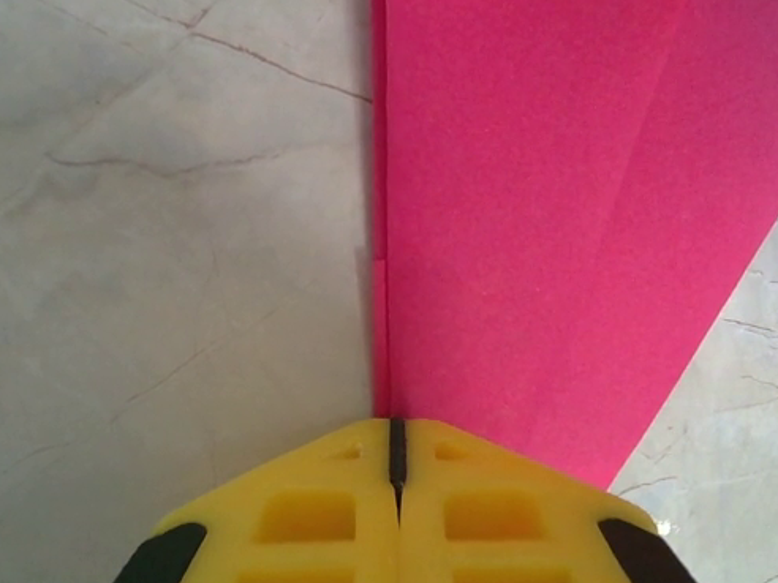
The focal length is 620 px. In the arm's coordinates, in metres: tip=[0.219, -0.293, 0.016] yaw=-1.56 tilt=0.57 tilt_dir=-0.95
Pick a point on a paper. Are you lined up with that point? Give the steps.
Paper: at (584, 76)
Spot straight below the gripper: (392, 448)
Gap right in the picture ≈ 0.033 m
Gap up in the picture ≈ 0.057 m
Picture right, in the arm's axes = (cos(yaw), sin(yaw)) = (cos(-1.56), sin(-1.56)) = (0.011, -1.000)
Picture up, in the arm's axes = (-sin(yaw), cos(yaw)) = (1.000, 0.011)
Move = gap right · picture right + gap up · picture up = 0.033 · (0.011, -1.000) + 0.057 · (1.000, 0.011) = (0.057, -0.032) m
Goal = tip + move = (0.219, -0.293) + (0.057, -0.032) = (0.276, -0.325) m
Length of the move = √(0.057² + (-0.032)²) = 0.065 m
Lined up (within 0.02 m)? 0.065 ≥ 0.02, so no
